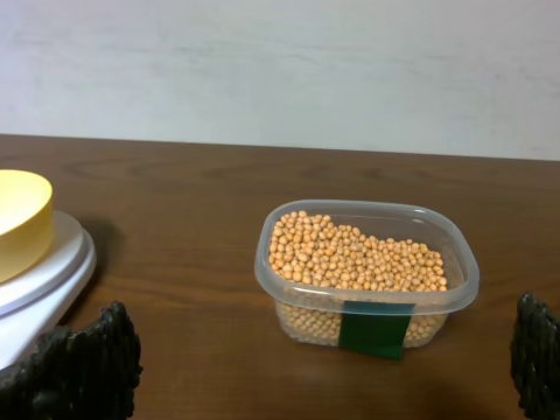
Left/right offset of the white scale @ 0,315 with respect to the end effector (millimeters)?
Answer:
225 millimeters to the left
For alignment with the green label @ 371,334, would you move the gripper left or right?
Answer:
right
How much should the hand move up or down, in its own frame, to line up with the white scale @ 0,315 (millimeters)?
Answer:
108 millimeters down
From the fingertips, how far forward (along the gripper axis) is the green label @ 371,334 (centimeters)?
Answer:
around 13.8 centimeters
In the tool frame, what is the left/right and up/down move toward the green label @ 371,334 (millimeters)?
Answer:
38 millimeters to the right; 124 millimeters down
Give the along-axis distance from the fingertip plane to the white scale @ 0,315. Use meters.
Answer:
around 0.136 meters
